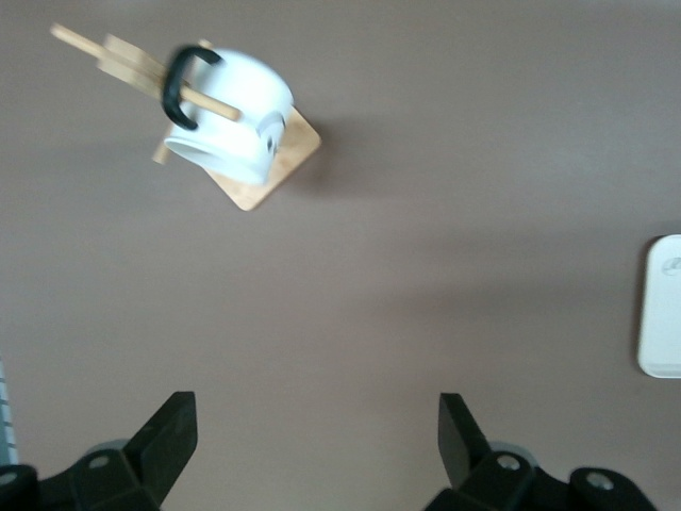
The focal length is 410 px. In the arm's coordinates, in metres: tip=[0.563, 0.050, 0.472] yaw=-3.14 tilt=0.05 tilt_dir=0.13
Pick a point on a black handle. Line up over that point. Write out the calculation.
Black handle: at (183, 55)
Spot straight below the gripper: (352, 271)
Offset right in the picture ≈ -0.109 m
Offset up in the picture ≈ 0.198 m
Picture right, in the arm's axes = (cos(yaw), sin(yaw)) = (cos(-3.14), sin(-3.14)) = (-1.000, -0.002)
Picture up, in the arm's axes = (-sin(yaw), cos(yaw)) = (0.002, -1.000)
Move = offset right × picture right + offset up × picture up = -0.109 × (-1.000, -0.002) + 0.198 × (0.002, -1.000) = (0.109, -0.198) m
New position = tip + move = (0.563, 0.050) + (0.109, -0.198) = (0.672, -0.148) m
Distance to move = √(0.109² + (-0.198)²) = 0.226 m
Lined up before moving (within 0.02 m)? 0.226 ≥ 0.02, so no
